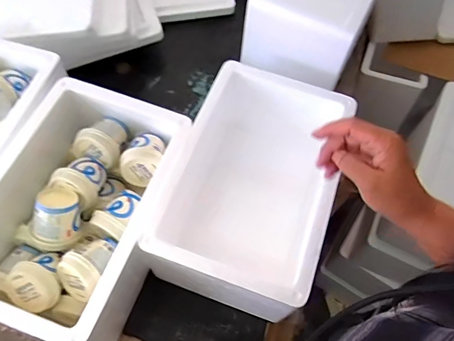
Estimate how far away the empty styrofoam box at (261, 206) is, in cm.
58.6
